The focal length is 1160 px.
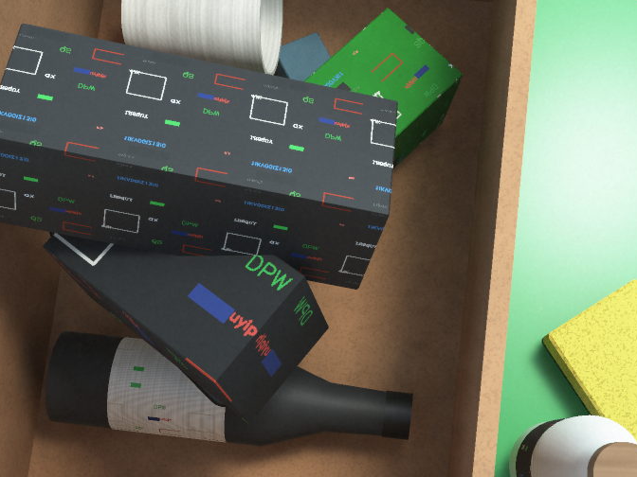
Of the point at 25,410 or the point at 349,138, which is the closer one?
the point at 349,138

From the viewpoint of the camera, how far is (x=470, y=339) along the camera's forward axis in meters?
0.677

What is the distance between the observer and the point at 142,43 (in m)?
0.744

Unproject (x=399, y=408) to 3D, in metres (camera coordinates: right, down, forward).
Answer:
(0.051, 0.108, 0.733)

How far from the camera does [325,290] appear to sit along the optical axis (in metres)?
0.794

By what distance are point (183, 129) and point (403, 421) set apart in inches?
10.39

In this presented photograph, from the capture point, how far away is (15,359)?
0.731 metres

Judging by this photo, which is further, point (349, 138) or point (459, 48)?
point (459, 48)

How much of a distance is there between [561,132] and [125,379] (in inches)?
13.50

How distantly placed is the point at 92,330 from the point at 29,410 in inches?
2.67

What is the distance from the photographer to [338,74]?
729 millimetres

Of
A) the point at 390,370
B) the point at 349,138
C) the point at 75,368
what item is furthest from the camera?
the point at 390,370

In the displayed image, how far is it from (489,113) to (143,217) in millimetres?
252

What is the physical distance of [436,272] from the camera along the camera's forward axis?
2.598 feet

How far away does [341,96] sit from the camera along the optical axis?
1.971 feet

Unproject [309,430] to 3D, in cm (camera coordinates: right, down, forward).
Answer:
(-0.6, 12.2, 73.7)

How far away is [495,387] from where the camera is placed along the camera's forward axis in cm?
56.2

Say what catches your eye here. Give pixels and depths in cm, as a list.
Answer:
- box (188, 156): 55.9 cm
- bottle (179, 408): 72.8 cm
